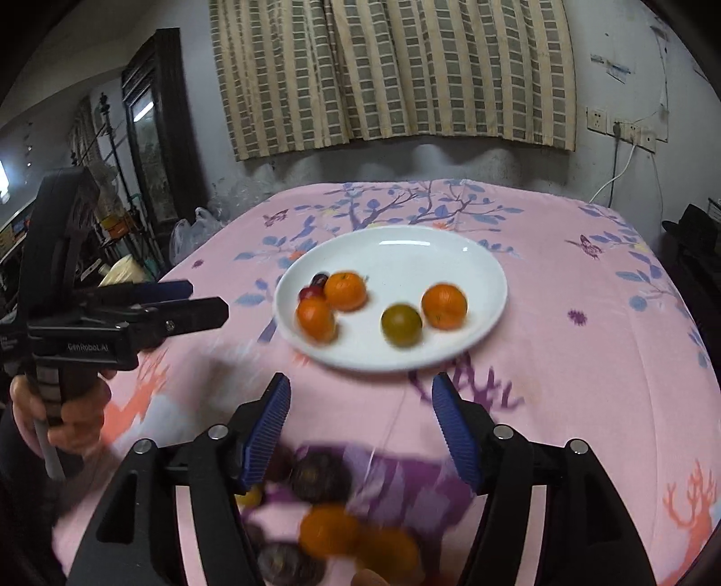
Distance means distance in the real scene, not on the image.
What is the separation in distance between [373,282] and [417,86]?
2.746 feet

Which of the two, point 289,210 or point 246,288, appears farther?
point 289,210

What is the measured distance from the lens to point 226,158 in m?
1.204

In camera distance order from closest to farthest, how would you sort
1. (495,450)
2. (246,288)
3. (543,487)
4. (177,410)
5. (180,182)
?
1. (495,450)
2. (543,487)
3. (177,410)
4. (246,288)
5. (180,182)

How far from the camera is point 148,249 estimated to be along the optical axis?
1.630 m

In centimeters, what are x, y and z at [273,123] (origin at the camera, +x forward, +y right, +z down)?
(93.0, -36.9, -76.6)

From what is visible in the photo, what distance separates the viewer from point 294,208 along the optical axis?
0.573 metres

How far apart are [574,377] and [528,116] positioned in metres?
0.785

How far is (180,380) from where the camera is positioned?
257mm

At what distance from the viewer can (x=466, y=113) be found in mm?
686

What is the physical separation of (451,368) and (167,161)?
1.638 metres

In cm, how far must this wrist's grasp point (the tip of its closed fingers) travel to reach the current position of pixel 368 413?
9.2

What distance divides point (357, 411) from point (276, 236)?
37.9 cm

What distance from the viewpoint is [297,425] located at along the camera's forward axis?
0.207 metres

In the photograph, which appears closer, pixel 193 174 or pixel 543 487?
pixel 543 487

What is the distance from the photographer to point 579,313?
238mm

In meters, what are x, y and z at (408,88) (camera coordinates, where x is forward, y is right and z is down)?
(0.710, 0.153, -0.733)

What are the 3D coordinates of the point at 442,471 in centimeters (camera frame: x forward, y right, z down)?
(16.2, 5.5, 11.3)

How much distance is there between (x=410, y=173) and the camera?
38.17 inches

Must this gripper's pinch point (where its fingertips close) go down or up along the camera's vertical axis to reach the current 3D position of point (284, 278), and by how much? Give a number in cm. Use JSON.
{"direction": "up", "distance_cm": 7.1}

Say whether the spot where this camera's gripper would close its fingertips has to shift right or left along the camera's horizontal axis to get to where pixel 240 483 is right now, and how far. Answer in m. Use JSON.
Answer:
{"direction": "left", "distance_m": 0.034}

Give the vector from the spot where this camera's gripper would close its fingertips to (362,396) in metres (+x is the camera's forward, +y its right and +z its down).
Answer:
(0.091, -0.001, 0.037)

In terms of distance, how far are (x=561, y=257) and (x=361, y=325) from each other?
304 millimetres

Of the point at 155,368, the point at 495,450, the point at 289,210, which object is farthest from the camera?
the point at 289,210

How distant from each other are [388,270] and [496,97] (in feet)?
2.645

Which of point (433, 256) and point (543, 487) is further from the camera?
point (433, 256)

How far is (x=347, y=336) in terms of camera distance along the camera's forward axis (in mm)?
270
